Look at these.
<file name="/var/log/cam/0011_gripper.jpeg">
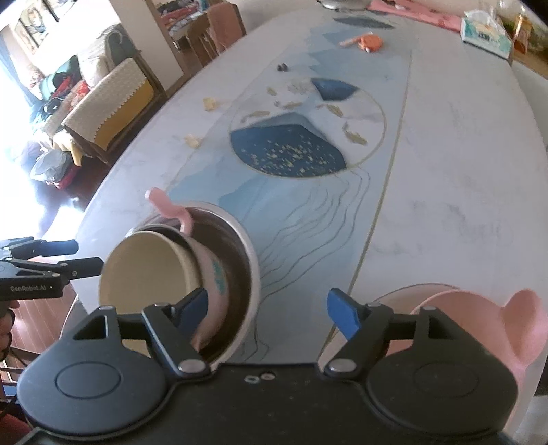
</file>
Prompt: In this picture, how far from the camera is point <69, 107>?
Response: About 153.7cm

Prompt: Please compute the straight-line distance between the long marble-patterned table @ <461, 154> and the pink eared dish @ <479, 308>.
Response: About 23.6cm

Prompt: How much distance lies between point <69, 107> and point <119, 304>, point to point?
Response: About 239.8cm

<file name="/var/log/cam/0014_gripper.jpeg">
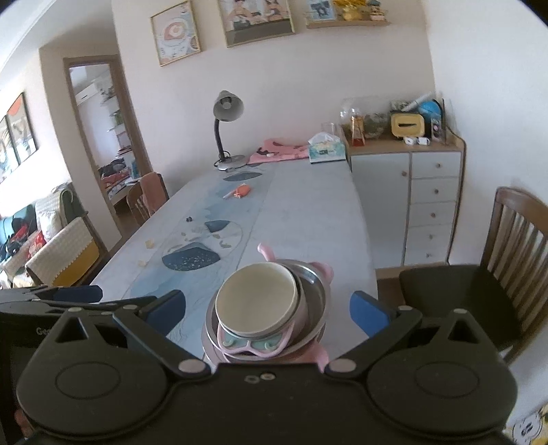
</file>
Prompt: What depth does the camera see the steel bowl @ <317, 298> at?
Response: About 35.4cm

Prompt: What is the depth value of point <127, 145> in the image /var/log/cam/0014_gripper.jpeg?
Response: About 316.8cm

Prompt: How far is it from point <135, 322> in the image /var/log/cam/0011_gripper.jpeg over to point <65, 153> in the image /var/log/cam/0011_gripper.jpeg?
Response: About 246.6cm

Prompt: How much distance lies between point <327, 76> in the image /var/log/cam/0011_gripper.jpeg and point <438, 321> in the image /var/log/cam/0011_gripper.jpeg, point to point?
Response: About 48.1cm

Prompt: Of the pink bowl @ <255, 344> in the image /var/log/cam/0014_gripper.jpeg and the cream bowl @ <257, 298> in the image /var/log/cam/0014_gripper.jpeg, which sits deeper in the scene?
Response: The cream bowl

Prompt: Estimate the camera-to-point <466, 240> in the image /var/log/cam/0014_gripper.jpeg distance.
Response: About 105.3cm

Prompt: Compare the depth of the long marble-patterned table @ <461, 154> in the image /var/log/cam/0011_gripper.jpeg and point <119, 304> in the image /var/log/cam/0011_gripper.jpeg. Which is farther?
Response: The long marble-patterned table @ <461, 154> in the image /var/log/cam/0011_gripper.jpeg

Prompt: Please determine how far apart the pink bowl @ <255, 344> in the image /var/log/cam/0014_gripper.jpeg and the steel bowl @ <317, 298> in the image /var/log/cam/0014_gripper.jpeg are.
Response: About 11.2cm

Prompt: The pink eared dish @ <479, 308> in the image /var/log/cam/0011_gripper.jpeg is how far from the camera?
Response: About 16.2cm

